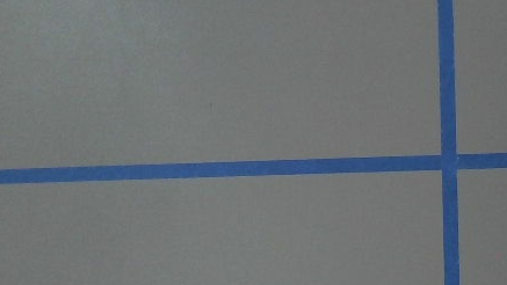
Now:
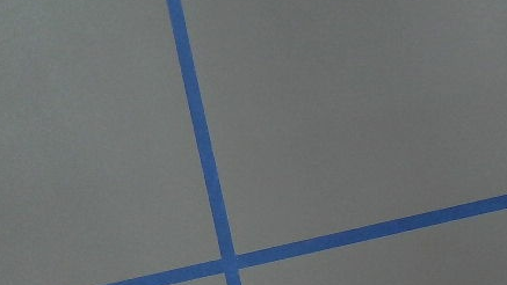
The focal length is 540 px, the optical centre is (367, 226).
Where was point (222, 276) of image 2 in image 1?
[438, 173]
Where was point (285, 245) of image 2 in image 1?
out of view
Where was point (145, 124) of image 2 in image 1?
out of view
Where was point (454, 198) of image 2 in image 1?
out of view
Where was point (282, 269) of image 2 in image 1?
[504, 178]
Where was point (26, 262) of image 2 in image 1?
[239, 120]
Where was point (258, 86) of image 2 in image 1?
out of view
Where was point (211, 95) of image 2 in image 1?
out of view
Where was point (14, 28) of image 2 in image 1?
out of view
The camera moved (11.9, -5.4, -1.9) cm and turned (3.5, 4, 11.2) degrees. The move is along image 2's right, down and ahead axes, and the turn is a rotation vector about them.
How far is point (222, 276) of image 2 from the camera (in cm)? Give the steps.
In image 1: (438, 173)
Lens distortion: small
Corrected for the turn = (438, 173) rotated by (-3.5, -4, -11.2) degrees = (392, 197)
Disparity in x = 392 - 222 = 170 px
Pixels from centre = 392 - 367 = 25 px
Depth = (focal length * move right - pixels from centre * move ahead) / disparity = (540 * 11.9 - 25 * (-1.9)) / 170 = (6426 - (-47.5)) / 170 = 6473.5 / 170 = 38.1 cm
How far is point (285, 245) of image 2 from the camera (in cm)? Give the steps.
In image 1: out of view, so can't triangulate
Estimated depth: about 38.0 cm
